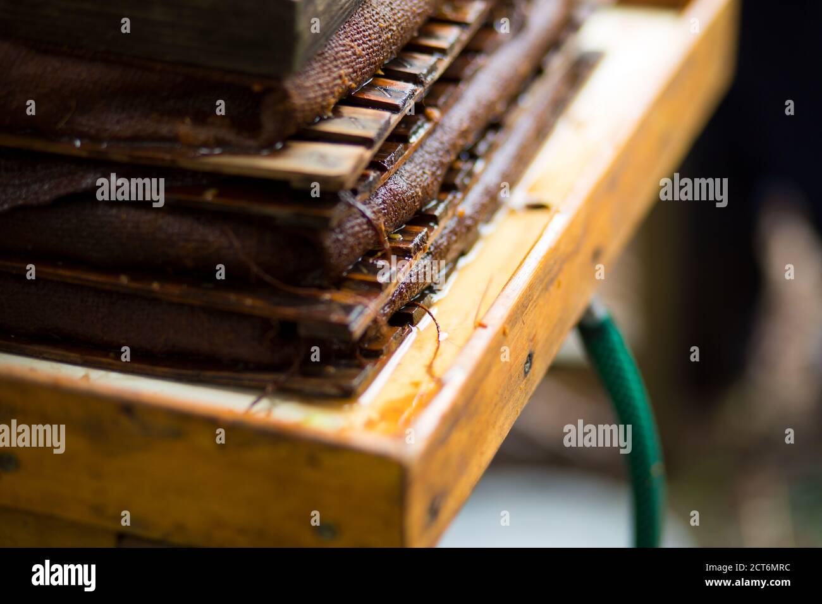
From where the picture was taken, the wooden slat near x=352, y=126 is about 99.4 cm away.
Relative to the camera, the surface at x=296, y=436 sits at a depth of 93.9 cm.
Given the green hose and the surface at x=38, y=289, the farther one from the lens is the green hose.
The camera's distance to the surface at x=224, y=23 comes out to 95.4 cm.
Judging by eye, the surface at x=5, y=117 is 101.5 cm from the camera.
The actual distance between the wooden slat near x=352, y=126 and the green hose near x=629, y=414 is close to 42.9 cm.
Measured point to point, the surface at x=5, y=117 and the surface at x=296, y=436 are 30.1 cm apart.
